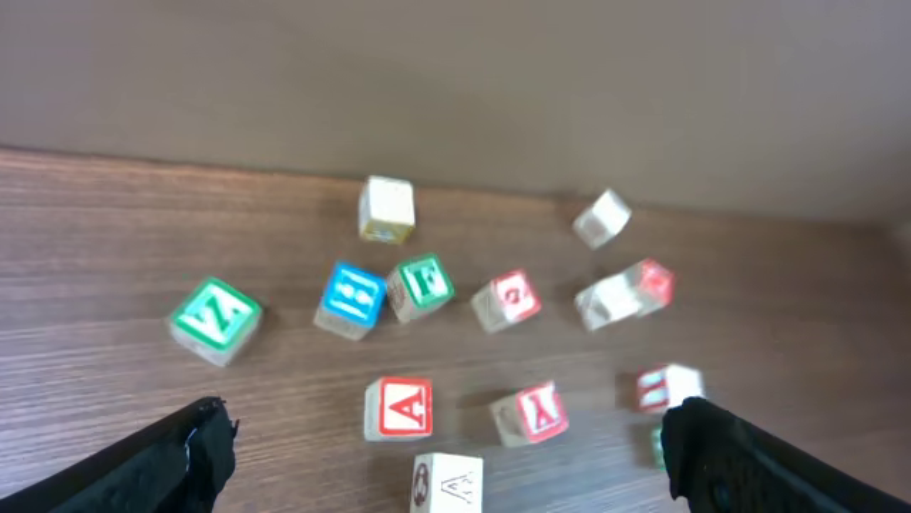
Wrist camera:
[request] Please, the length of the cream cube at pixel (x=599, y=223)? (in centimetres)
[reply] 4.7 cm
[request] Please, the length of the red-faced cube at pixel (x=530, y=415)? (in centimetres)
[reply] 4.4 cm
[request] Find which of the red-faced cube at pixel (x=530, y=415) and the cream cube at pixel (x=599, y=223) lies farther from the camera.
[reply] the cream cube
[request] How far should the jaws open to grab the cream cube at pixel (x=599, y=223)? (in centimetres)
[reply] 3.1 cm
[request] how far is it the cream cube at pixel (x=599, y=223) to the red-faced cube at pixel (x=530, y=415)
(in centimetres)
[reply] 18.1 cm
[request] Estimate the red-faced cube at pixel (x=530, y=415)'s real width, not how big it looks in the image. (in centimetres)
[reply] 3.0 cm
